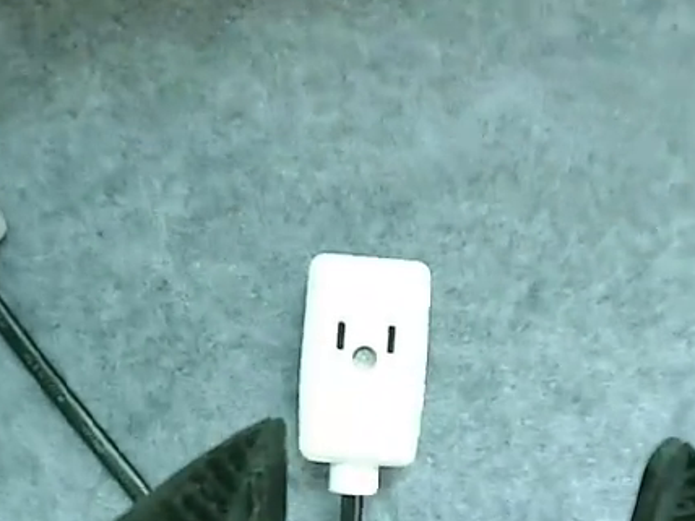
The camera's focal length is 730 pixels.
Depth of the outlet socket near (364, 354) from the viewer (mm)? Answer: 175 mm
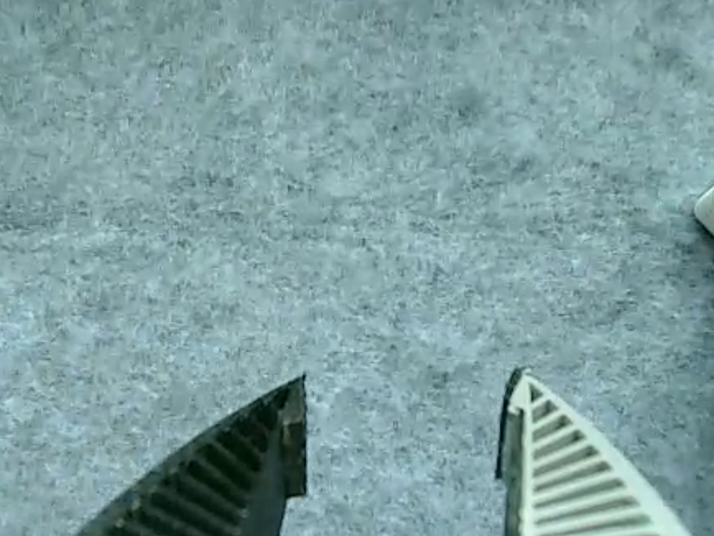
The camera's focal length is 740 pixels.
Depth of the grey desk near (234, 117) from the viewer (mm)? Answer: 219 mm
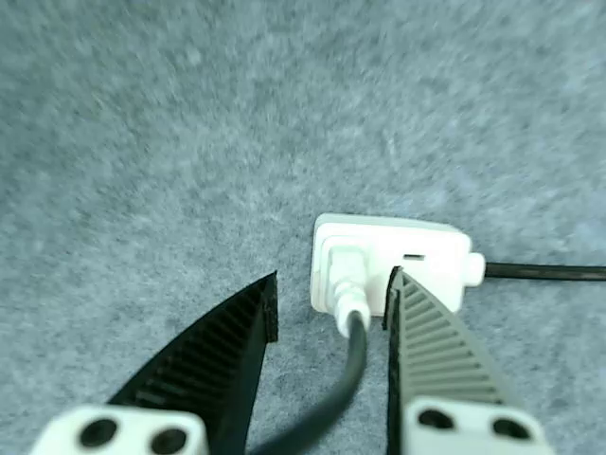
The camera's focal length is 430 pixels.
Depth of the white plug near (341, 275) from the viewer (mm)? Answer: 129 mm
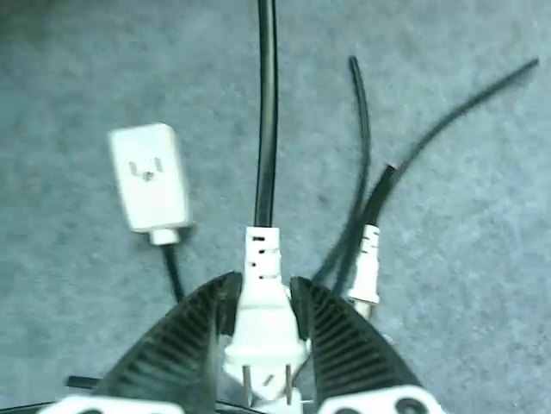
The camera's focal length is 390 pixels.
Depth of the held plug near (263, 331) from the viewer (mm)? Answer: 109 mm
